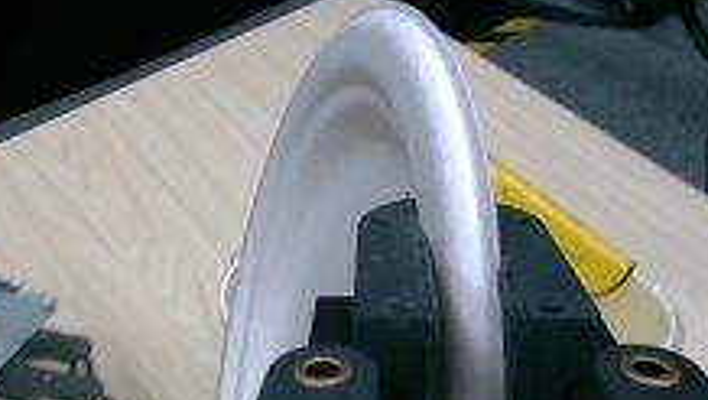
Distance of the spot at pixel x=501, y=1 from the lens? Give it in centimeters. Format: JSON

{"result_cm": 182.3}

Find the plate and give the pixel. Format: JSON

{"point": [378, 177]}

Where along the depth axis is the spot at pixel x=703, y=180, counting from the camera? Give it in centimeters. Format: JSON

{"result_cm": 142.0}

